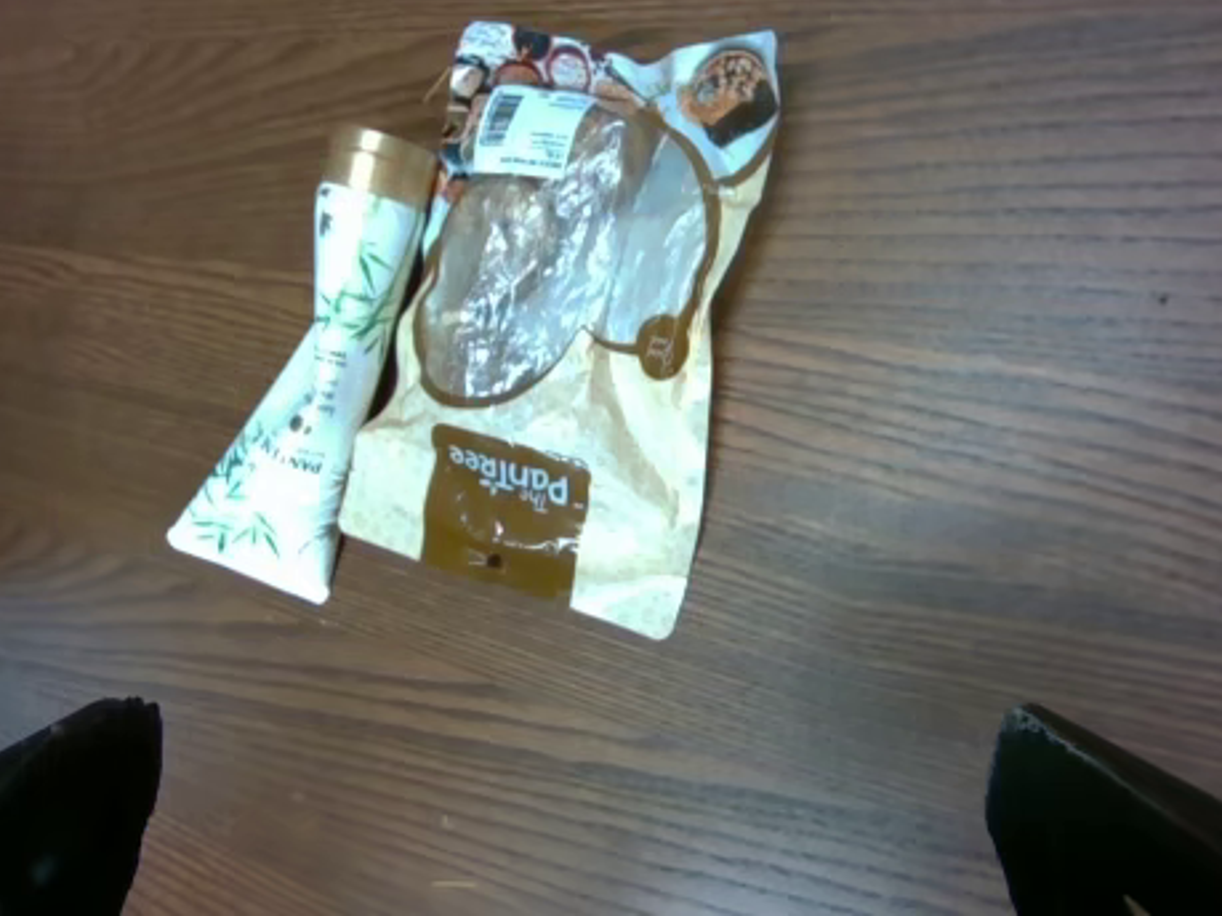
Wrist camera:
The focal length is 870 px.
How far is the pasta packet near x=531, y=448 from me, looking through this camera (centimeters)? 34.4
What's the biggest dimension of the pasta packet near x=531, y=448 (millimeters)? 217
